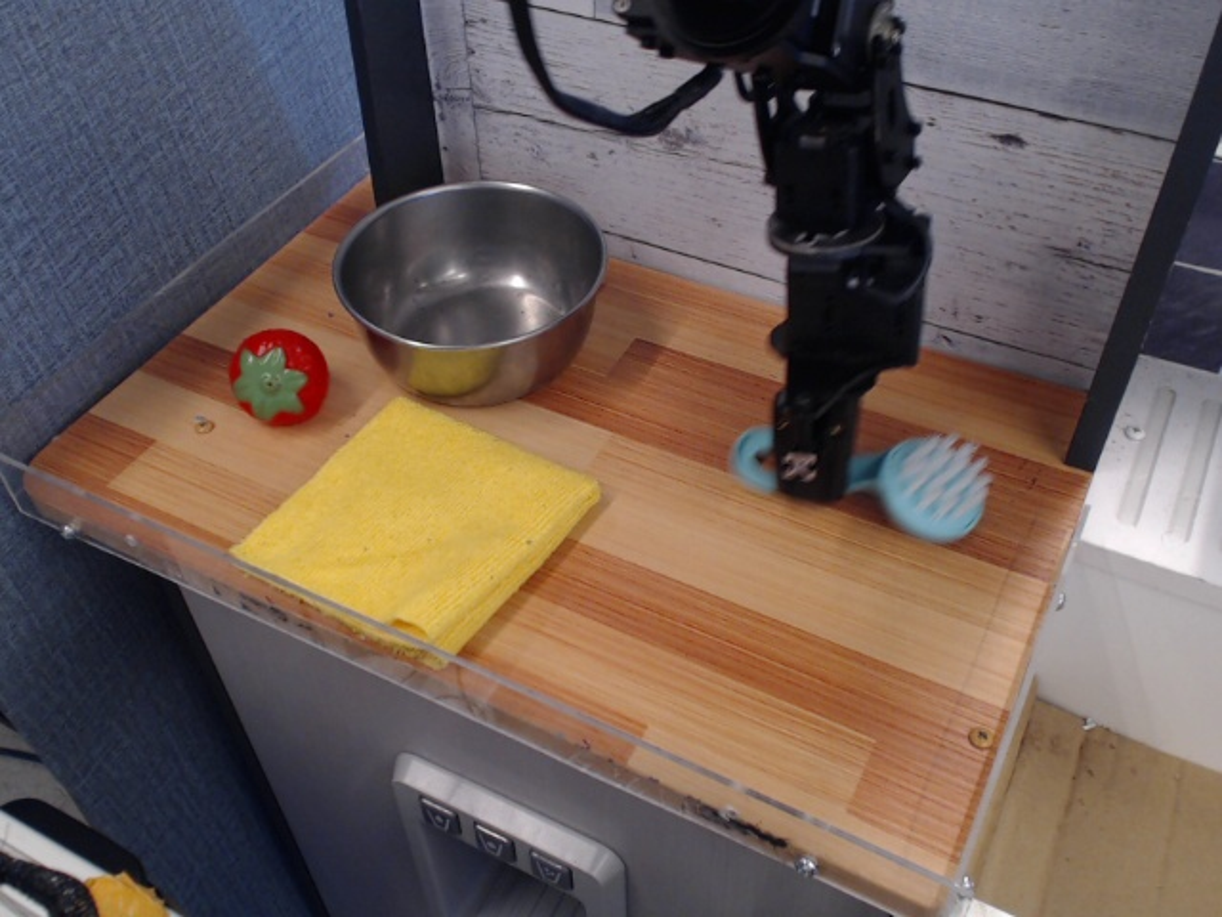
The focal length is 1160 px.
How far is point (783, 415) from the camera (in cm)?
42.0
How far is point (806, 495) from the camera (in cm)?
44.8
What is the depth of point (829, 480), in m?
0.441
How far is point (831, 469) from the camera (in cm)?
43.8
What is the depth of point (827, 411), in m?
0.413
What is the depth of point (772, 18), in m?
0.287
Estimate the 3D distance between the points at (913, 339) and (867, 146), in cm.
6.8
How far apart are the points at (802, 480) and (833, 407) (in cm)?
4.1
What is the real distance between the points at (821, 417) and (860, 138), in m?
0.098
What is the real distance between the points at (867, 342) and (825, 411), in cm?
2.8
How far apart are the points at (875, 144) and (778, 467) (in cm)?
12.3
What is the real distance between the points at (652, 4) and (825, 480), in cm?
19.7
